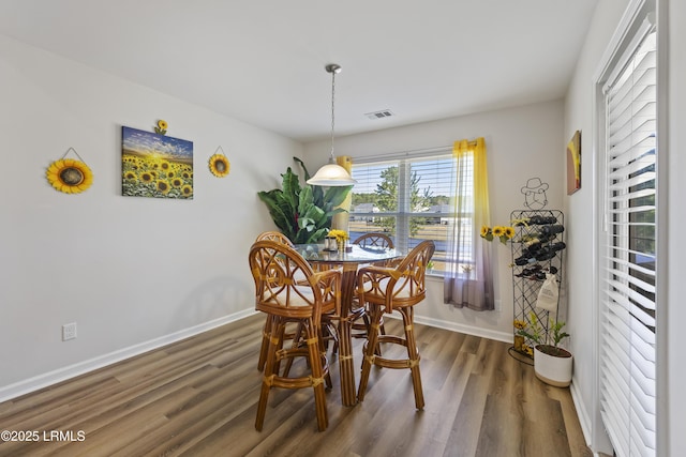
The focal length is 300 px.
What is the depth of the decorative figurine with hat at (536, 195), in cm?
295.2
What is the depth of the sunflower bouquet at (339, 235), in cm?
266.6
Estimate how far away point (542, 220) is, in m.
2.531
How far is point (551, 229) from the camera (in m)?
2.461
